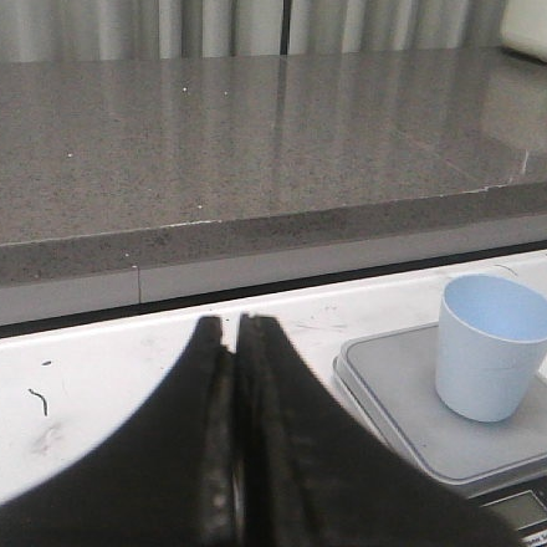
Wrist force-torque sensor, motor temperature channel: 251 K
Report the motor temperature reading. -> 251 K
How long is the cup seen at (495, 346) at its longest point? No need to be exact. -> roughly 102 millimeters
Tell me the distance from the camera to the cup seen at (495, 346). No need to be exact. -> roughly 389 millimeters
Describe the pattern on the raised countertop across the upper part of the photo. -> It is a dark grey-brown stone-like surface with fine speckles and a few small white spots.
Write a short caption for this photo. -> A light blue cup sits on a grey scale on a white surface, with dark gripper fingers in the foreground.
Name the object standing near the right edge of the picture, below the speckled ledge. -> It is a plain, light blue cup.
